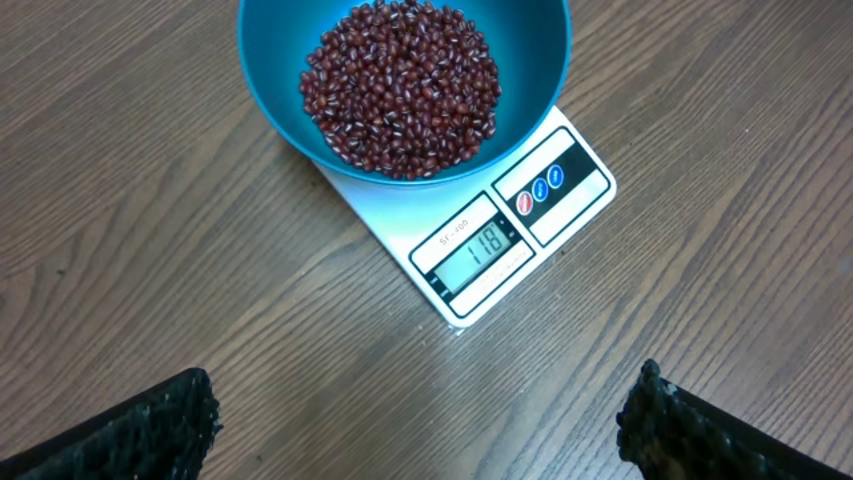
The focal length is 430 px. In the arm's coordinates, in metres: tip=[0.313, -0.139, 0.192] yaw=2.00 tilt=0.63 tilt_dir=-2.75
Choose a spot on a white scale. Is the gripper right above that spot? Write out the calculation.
White scale: at (513, 228)
Spot straight below the gripper: (417, 343)
Gap right in the image: about 0.063 m
Gap up in the image: about 0.076 m
Image right, in the arm's axes = (cos(yaw), sin(yaw)) = (cos(2.00), sin(2.00)) = (-0.416, 0.909)
Image up, in the arm's axes = (-sin(yaw), cos(yaw)) = (-0.909, -0.416)
Move = gap right * image right + gap up * image up = 0.063 * (-0.416, 0.909) + 0.076 * (-0.909, -0.416) = (-0.095, 0.026) m
New position = tip + move = (0.313, -0.139) + (-0.095, 0.026) = (0.218, -0.113) m
Length of the move = sqrt((-0.095)^2 + 0.026^2) = 0.098 m
Lined up (within 0.02 m)? 0.098 >= 0.02, so no
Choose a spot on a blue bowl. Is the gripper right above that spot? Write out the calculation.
Blue bowl: at (267, 80)
Spot straight below the gripper: (417, 343)
Gap right in the image: about -0.082 m
Gap up in the image: about 0.139 m
Image right, in the arm's axes = (cos(yaw), sin(yaw)) = (cos(2.00), sin(2.00)) = (-0.416, 0.909)
Image up, in the arm's axes = (-sin(yaw), cos(yaw)) = (-0.909, -0.416)
Move = gap right * image right + gap up * image up = -0.082 * (-0.416, 0.909) + 0.139 * (-0.909, -0.416) = (-0.092, -0.132) m
New position = tip + move = (0.313, -0.139) + (-0.092, -0.132) = (0.221, -0.271) m
Length of the move = sqrt((-0.092)^2 + (-0.132)^2) = 0.161 m
Lined up (within 0.02 m)? 0.161 >= 0.02, so no
